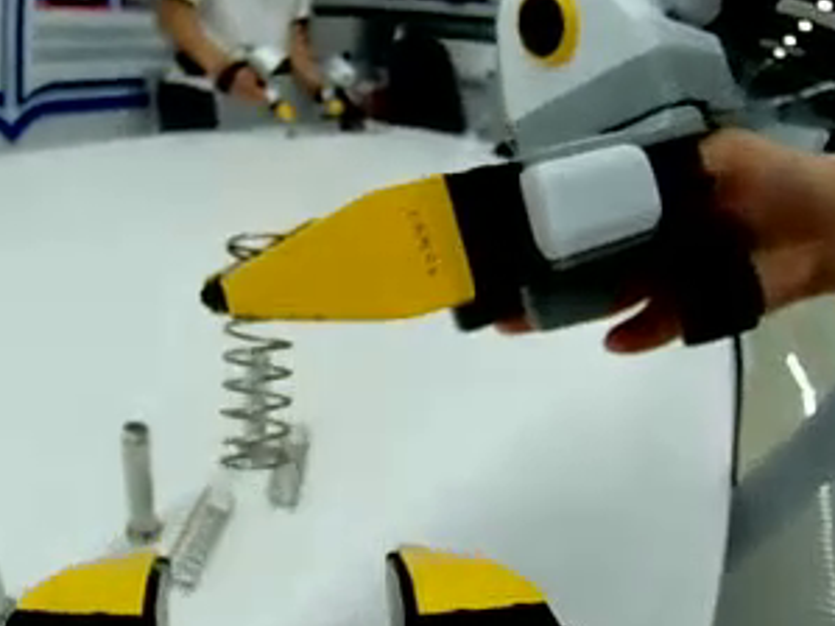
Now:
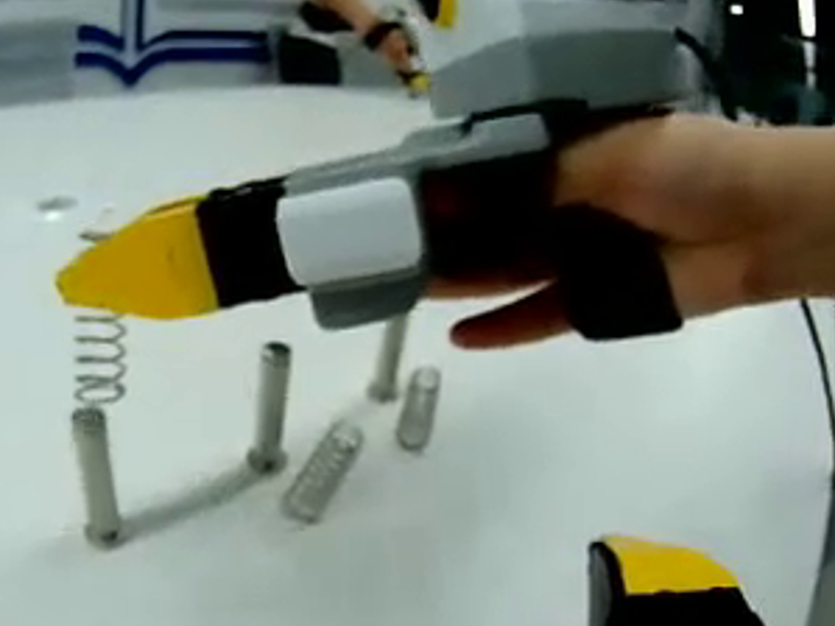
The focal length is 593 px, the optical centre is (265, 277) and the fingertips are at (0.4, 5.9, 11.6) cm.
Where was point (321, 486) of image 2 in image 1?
[197, 552]
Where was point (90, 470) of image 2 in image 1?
out of view
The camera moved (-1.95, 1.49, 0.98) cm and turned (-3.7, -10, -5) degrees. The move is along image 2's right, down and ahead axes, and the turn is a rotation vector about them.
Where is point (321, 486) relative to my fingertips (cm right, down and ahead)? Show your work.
In image 1: (197, 552)
Lens distortion: too large to triangulate
Depth by eye ≈ 22.6 cm
Right of the camera ≈ 2.2 cm
Down from the camera ≈ 8.4 cm
Offset = (right, down, depth) − fingertips = (2.2, 8.4, 22.6) − (0.4, 5.9, 11.6) = (1.8, 2.5, 11.0) cm
Between the fingers? no
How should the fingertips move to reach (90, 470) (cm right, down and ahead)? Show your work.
In image 1: out of view, so can't triangulate
Depth by eye ≈ 18.0 cm
Right of the camera ≈ -5.7 cm
Down from the camera ≈ 6.3 cm
Offset = (right, down, depth) − fingertips = (-5.7, 6.3, 18.0) − (0.4, 5.9, 11.6) = (-6.1, 0.4, 6.4) cm
Between the fingers? no
